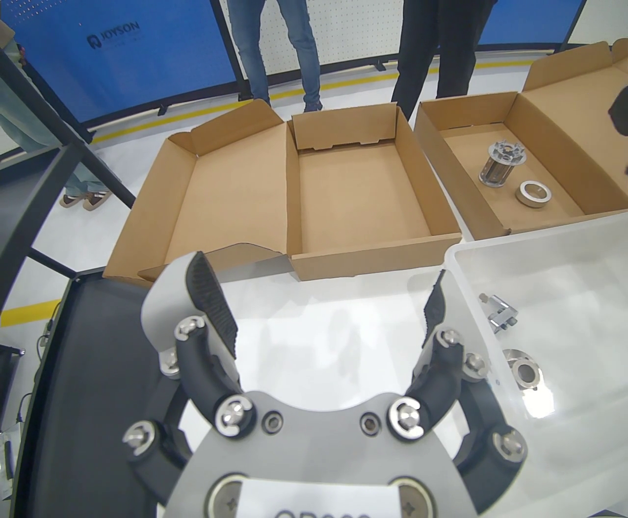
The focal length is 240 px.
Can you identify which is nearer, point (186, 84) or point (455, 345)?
point (455, 345)

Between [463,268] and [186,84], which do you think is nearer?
[463,268]

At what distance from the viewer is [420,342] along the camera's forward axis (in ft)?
0.922

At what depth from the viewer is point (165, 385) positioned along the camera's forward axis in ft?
0.270

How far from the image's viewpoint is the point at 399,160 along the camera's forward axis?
44.4 centimetres

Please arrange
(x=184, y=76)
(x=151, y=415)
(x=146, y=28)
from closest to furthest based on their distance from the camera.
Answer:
1. (x=151, y=415)
2. (x=146, y=28)
3. (x=184, y=76)

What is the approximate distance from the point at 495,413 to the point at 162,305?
0.123 metres

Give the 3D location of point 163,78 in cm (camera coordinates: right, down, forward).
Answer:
(-100.8, -127.2, 154.8)

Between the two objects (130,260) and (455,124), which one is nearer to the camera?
(130,260)

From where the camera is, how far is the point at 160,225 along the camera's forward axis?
1.228ft

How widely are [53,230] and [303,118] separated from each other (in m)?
1.803

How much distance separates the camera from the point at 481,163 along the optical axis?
42.3 cm

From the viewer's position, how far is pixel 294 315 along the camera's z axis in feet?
1.038

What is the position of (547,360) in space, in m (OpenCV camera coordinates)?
(0.280, 0.117, 0.252)

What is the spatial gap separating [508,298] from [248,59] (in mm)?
1800

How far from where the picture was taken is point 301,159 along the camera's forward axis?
490 mm

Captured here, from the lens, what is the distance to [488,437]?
0.063 metres

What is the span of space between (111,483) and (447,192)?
2.030 ft

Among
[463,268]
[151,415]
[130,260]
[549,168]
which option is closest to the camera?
[151,415]

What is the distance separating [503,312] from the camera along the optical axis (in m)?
0.275

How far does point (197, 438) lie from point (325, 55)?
7.150 ft

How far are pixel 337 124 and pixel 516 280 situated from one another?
1.299 feet

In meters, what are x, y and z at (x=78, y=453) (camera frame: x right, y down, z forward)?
(-0.293, 0.246, 0.265)
